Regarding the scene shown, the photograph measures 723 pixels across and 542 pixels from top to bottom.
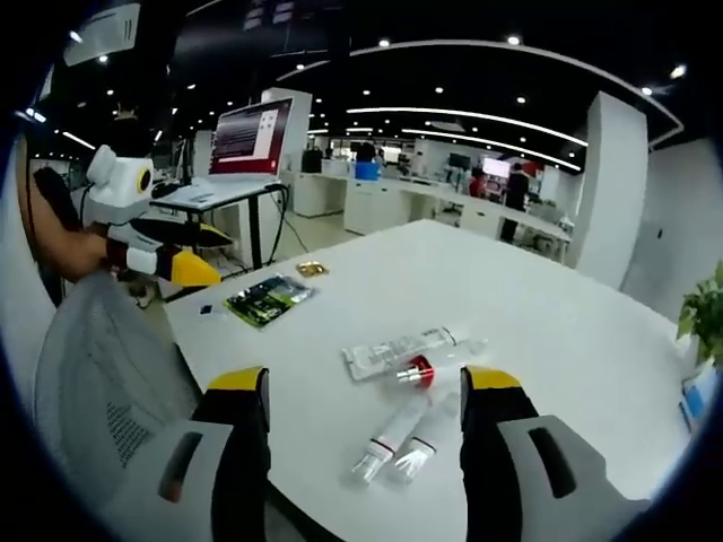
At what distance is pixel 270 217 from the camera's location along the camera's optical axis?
2050 millimetres

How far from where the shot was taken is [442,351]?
0.29 m

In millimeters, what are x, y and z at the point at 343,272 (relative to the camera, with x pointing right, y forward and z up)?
(-45, 547, -14)

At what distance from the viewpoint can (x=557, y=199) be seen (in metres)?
4.21

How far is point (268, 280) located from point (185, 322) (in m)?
0.20

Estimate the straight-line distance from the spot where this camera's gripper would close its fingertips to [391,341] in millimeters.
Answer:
234

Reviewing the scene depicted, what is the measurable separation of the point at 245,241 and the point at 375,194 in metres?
1.68

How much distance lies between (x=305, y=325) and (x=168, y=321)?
0.25 m

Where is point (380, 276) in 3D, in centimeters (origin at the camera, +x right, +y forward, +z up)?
(3.8, 55.1, -2.2)

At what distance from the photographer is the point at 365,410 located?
0.24 m

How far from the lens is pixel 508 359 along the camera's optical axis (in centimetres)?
31.7

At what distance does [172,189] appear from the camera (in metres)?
0.51

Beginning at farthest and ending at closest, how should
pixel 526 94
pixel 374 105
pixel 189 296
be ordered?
1. pixel 374 105
2. pixel 526 94
3. pixel 189 296

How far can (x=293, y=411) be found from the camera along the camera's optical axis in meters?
0.22

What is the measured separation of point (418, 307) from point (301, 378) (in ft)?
0.86

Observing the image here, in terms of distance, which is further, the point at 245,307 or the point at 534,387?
the point at 245,307

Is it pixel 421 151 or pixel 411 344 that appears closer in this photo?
pixel 411 344

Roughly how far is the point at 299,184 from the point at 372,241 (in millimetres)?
3344

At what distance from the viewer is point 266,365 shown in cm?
27.7

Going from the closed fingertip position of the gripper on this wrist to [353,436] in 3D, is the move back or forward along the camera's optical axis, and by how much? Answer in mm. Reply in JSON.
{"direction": "forward", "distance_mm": 75}

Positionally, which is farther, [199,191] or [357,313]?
[199,191]

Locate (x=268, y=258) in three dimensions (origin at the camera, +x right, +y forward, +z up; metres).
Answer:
(-0.924, 2.194, 0.081)

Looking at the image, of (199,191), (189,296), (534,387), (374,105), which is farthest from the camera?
(374,105)

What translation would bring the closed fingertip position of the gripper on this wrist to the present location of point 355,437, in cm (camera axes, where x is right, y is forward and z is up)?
(-2.0, 7.4, -12.3)

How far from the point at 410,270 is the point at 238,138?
0.64 m

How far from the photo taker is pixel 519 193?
3.61 meters

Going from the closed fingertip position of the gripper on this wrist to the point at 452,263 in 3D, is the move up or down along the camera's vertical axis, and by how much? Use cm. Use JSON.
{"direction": "up", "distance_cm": 6.3}
